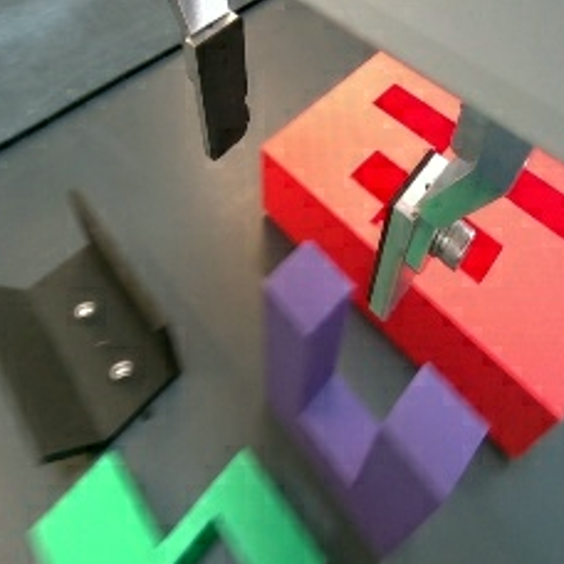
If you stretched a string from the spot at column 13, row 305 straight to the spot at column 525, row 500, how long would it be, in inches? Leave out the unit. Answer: 13.7
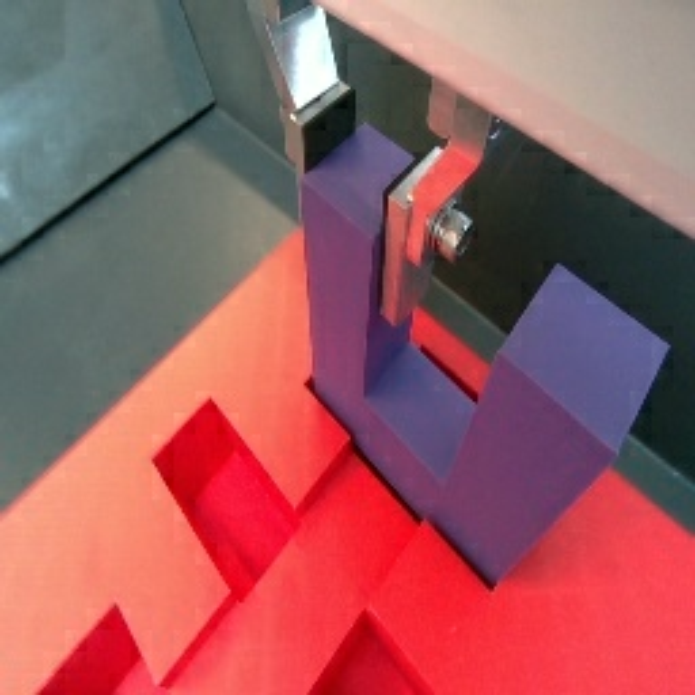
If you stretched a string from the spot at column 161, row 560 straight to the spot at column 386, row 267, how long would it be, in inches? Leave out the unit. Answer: 5.0
